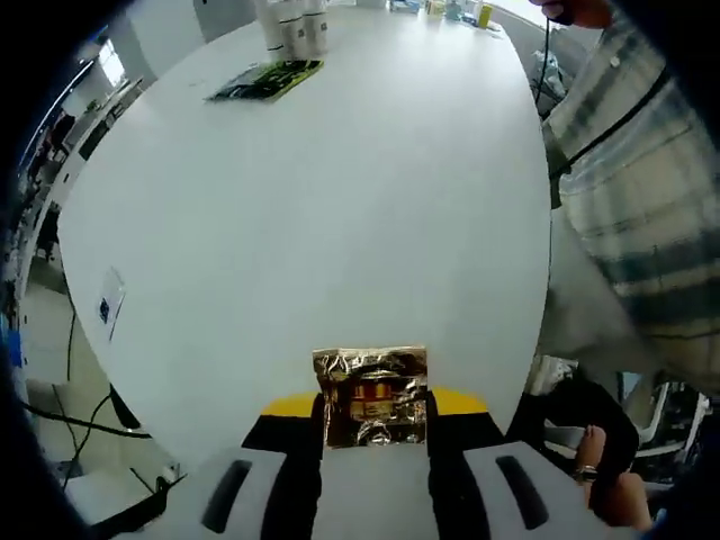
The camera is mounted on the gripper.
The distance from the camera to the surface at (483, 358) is 13.4 cm.
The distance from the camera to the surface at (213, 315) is 13.4 cm.
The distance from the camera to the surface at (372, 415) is 11.3 cm.
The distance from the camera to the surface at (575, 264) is 12.5 cm.
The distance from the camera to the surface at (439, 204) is 16.0 cm.
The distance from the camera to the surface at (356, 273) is 14.4 cm.
